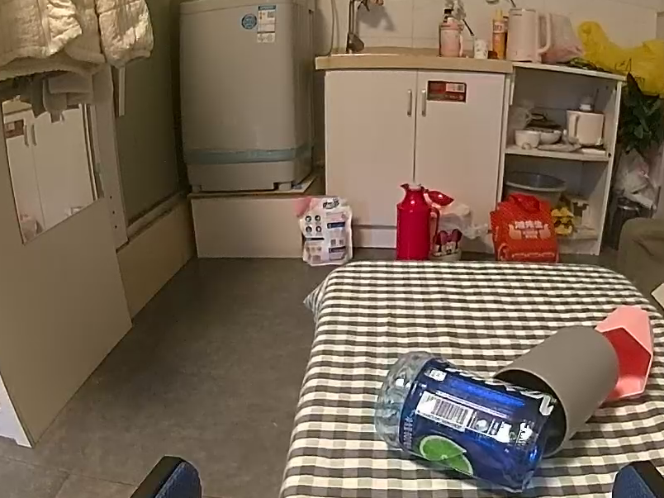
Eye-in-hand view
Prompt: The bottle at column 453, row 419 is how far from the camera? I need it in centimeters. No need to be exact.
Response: Estimated at 31 cm.

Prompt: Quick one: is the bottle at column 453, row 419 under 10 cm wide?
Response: Yes

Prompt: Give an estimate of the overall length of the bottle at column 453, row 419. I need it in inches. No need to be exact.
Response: That's around 5 in.

